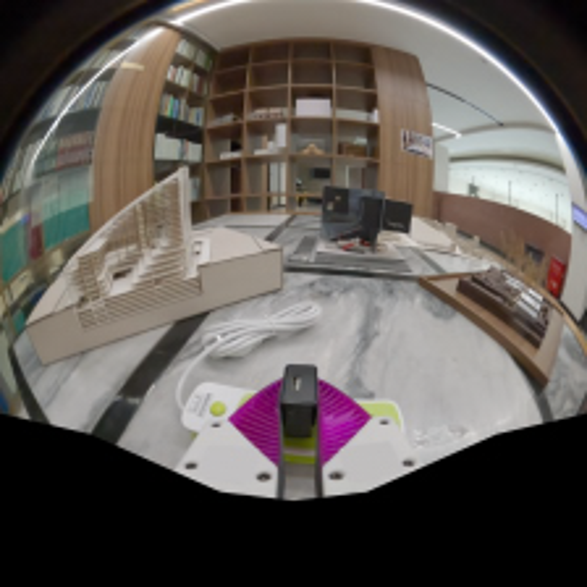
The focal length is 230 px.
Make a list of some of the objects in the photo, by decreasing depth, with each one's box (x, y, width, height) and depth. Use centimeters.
1. black computer monitor: [322, 186, 63, 60]; 77.9 cm
2. black computer monitor: [380, 199, 31, 34]; 61.8 cm
3. white architectural model: [26, 168, 257, 196]; 30.2 cm
4. white coiled cable: [176, 301, 146, 110]; 28.3 cm

